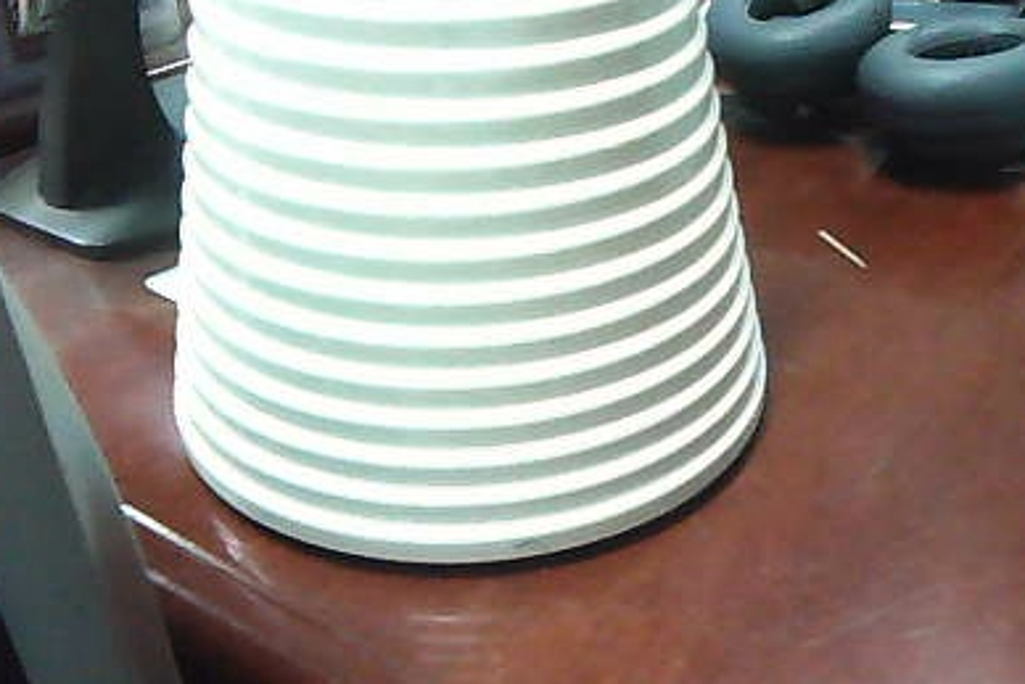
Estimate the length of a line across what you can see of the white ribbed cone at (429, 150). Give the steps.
Real span ≈ 14.0 cm
Opposite edges: (188, 150), (725, 150)
Span in pixels = 725 - 188 = 537 px
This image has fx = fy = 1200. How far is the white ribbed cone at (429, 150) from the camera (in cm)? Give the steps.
Depth = focal length · real span / span in pixels = 1200 · 14.0 / 537 = 31.3 cm
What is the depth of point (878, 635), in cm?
29.8
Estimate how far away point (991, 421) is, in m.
0.373
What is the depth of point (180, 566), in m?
0.318
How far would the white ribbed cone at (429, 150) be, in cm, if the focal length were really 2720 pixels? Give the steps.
Depth = focal length · real span / span in pixels = 2720 · 14.0 / 537 = 70.9 cm
